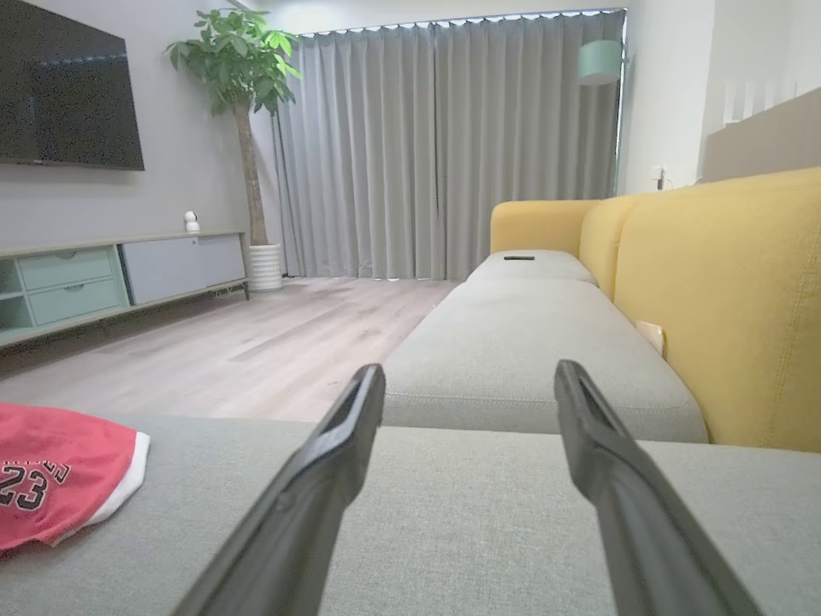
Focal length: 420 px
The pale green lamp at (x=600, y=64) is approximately 0.29 m in width.
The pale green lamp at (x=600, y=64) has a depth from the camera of 2.79 m.
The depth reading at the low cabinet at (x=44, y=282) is 1.73 m.
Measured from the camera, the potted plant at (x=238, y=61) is 2.83 m away.
